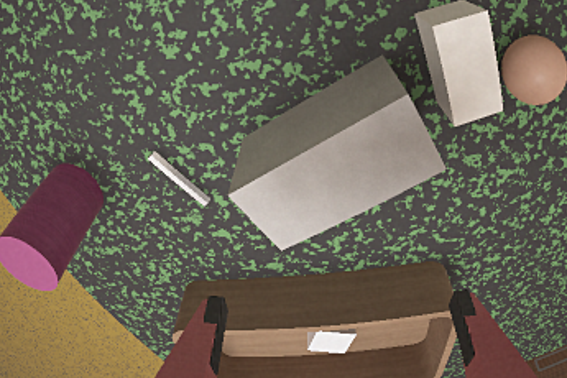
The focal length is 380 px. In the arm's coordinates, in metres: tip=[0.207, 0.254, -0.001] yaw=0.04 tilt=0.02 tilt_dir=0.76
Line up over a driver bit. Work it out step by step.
Driver bit: pixel (178, 178)
Going straight down, the gripper lands at: (330, 192)
Gap right in the picture: about -0.095 m
Gap up in the picture: about -0.026 m (measured in the arm's xy plane; from this camera angle, the point appears above the landing spot)
Picture right, in the arm's axes = (cos(yaw), sin(yaw)) = (cos(0.04), sin(0.04)) = (0.999, 0.040)
Picture up, in the arm's axes = (-sin(yaw), cos(yaw)) = (-0.040, 0.999)
Move = gap right * picture right + gap up * picture up = -0.095 * (0.999, 0.040) + (-0.026) * (-0.040, 0.999) = (-0.094, -0.030) m
New position = tip + move = (0.207, 0.254) + (-0.094, -0.030) = (0.113, 0.224) m
Distance to move = sqrt((-0.094)^2 + (-0.030)^2) = 0.099 m
Lined up already (within 0.02 m)? 0.099 >= 0.02, so no
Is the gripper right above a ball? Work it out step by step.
Ball: pixel (534, 69)
Going straight down, the gripper lands at: (330, 192)
Gap right in the picture: about 0.108 m
Gap up in the picture: about 0.059 m
Picture right, in the arm's axes = (cos(yaw), sin(yaw)) = (cos(0.04), sin(0.04)) = (0.999, 0.040)
Picture up, in the arm's axes = (-sin(yaw), cos(yaw)) = (-0.040, 0.999)
Move = gap right * picture right + gap up * picture up = 0.108 * (0.999, 0.040) + 0.059 * (-0.040, 0.999) = (0.106, 0.063) m
New position = tip + move = (0.207, 0.254) + (0.106, 0.063) = (0.313, 0.317) m
Distance to move = sqrt(0.106^2 + 0.063^2) = 0.123 m
Lined up (within 0.02 m)? 0.123 >= 0.02, so no
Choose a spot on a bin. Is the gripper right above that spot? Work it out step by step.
Bin: pixel (322, 311)
Going straight down, the gripper lands at: (330, 192)
Gap right in the picture: about 0.000 m
Gap up in the picture: about -0.127 m
Picture right, in the arm's axes = (cos(yaw), sin(yaw)) = (cos(0.04), sin(0.04)) = (0.999, 0.040)
Picture up, in the arm's axes = (-sin(yaw), cos(yaw)) = (-0.040, 0.999)
Move = gap right * picture right + gap up * picture up = 0.000 * (0.999, 0.040) + (-0.127) * (-0.040, 0.999) = (0.005, -0.127) m
New position = tip + move = (0.207, 0.254) + (0.005, -0.127) = (0.212, 0.127) m
Distance to move = sqrt(0.005^2 + (-0.127)^2) = 0.127 m
Lined up (within 0.02 m)? 0.127 >= 0.02, so no
